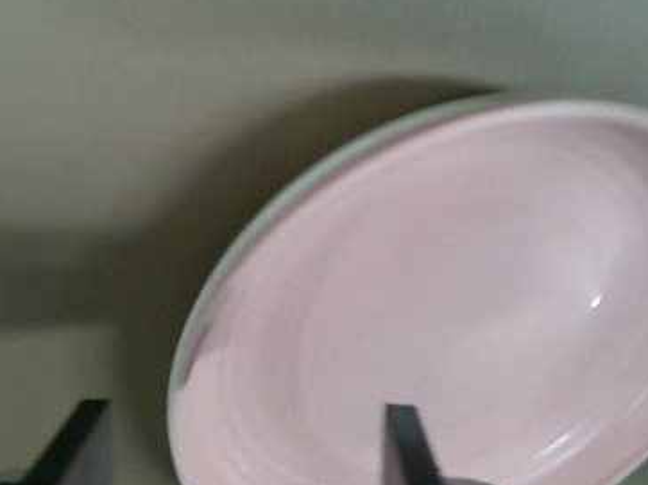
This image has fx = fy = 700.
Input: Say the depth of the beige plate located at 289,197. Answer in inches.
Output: 7.2 inches.
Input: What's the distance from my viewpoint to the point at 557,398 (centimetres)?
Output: 26.6 centimetres.
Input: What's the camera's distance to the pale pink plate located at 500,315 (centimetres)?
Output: 24.1 centimetres.
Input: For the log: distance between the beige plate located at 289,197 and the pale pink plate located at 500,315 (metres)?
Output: 0.096 metres.
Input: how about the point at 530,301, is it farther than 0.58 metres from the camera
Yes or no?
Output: No.
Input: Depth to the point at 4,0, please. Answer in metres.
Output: 0.165 metres.
